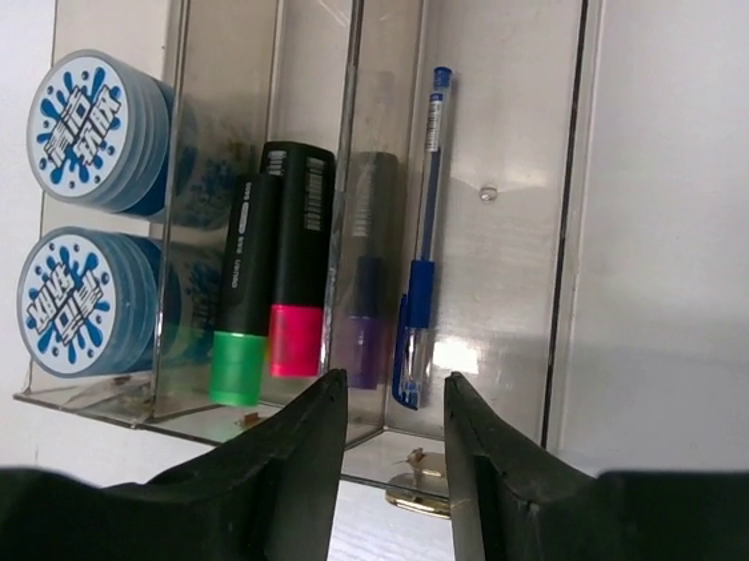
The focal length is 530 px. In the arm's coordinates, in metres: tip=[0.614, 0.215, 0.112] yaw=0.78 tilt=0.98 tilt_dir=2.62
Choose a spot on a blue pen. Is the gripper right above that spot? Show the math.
Blue pen: at (416, 305)
Spot straight below the gripper: (476, 370)
Offset right in the image ≈ -0.025 m
Offset up in the image ≈ 0.029 m
Image right, in the arm's axes = (cos(yaw), sin(yaw)) = (cos(0.78), sin(0.78)) = (0.711, 0.703)
Image up, in the arm's axes = (-sin(yaw), cos(yaw)) = (-0.703, 0.711)
Move = offset right × image right + offset up × image up = -0.025 × (0.711, 0.703) + 0.029 × (-0.703, 0.711) = (-0.038, 0.003) m
Goal = tip + move = (0.614, 0.215) + (-0.038, 0.003) = (0.576, 0.218) m
Distance to move = √((-0.038)² + 0.003²) = 0.038 m
Lined up (within 0.02 m)? 0.038 ≥ 0.02, so no
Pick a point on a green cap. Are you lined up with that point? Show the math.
Green cap: at (237, 352)
Spot straight below the gripper: (476, 370)
Offset right in the image ≈ -0.097 m
Offset up in the image ≈ 0.007 m
Image right, in the arm's axes = (cos(yaw), sin(yaw)) = (cos(0.78), sin(0.78)) = (0.711, 0.703)
Image up, in the arm's axes = (-sin(yaw), cos(yaw)) = (-0.703, 0.711)
Move = offset right × image right + offset up × image up = -0.097 × (0.711, 0.703) + 0.007 × (-0.703, 0.711) = (-0.074, -0.063) m
Goal = tip + move = (0.614, 0.215) + (-0.074, -0.063) = (0.540, 0.152) m
Distance to move = √((-0.074)² + (-0.063)²) = 0.097 m
Lined up (within 0.02 m)? 0.097 ≥ 0.02, so no
